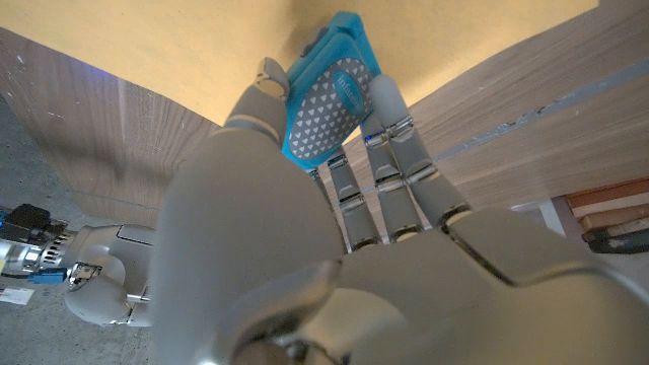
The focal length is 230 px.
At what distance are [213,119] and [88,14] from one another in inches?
4.59

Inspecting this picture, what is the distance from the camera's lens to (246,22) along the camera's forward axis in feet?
0.56

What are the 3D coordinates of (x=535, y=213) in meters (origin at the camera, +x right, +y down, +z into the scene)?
(0.395, 0.043, 0.413)

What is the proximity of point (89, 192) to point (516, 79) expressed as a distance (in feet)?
2.38

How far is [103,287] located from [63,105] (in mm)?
200

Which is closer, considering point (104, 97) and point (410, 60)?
point (410, 60)

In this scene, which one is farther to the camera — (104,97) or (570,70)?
(104,97)

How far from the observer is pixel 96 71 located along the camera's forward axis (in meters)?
0.22

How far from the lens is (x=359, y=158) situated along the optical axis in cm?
32.6

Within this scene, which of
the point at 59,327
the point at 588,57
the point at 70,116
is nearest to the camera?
the point at 588,57

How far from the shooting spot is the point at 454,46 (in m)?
0.18

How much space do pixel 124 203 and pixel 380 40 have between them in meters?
0.63

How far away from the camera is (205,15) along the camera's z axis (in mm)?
170

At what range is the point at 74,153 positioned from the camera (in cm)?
35.0

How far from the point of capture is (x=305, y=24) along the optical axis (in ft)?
0.56

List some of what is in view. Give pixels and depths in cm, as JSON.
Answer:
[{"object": "felt sheet", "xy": [203, 41], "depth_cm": 18.6}]

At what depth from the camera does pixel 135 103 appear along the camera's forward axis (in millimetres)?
250

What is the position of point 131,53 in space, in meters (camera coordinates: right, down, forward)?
(-0.166, -0.109, 0.199)
